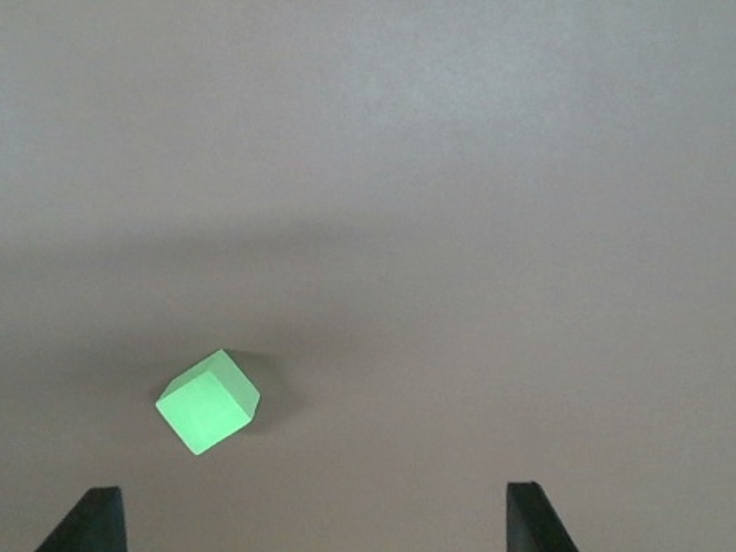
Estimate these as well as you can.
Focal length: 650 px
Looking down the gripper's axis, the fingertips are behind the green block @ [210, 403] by 38 centimeters.
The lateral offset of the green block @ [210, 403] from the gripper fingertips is 11 centimeters left.
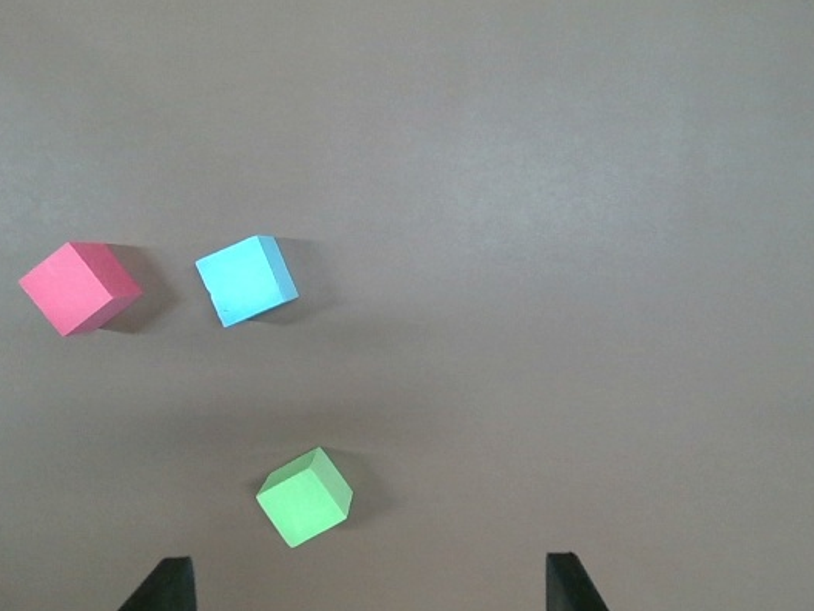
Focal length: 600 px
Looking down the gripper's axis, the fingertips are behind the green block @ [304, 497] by 36 centimeters.
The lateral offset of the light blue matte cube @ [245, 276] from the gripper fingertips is 13 centimeters left.
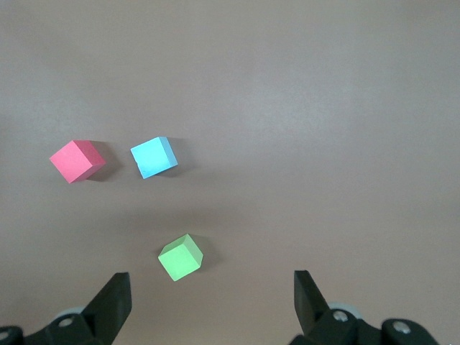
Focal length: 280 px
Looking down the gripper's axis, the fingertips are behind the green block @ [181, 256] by 36 centimeters.
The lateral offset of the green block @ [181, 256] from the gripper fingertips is 8 centimeters left.
